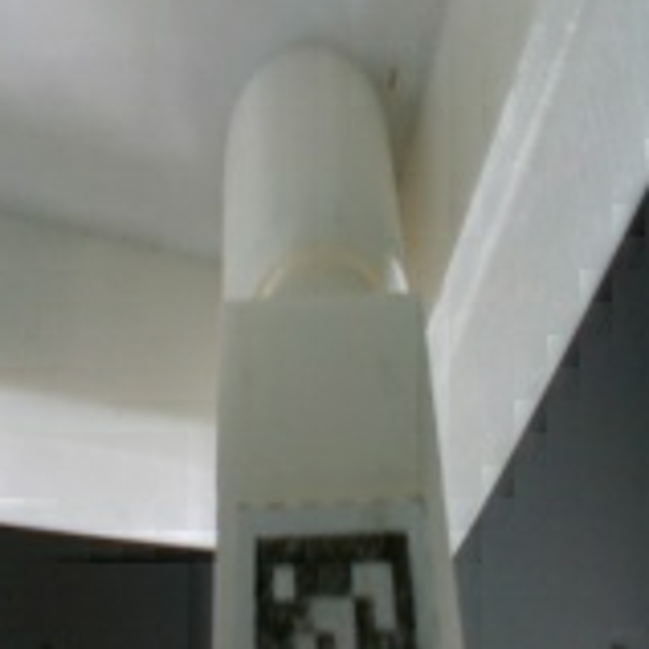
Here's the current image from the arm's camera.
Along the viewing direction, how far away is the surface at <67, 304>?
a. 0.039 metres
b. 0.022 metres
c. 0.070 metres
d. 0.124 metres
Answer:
d. 0.124 metres
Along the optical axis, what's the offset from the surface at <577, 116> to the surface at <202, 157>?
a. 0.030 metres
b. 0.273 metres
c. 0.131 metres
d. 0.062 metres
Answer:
a. 0.030 metres
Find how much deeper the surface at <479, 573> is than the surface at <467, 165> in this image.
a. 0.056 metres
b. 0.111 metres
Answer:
b. 0.111 metres
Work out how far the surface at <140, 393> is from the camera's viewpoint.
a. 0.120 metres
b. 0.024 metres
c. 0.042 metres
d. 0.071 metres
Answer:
a. 0.120 metres
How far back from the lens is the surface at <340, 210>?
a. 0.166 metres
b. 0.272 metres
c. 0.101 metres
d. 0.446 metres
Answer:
c. 0.101 metres
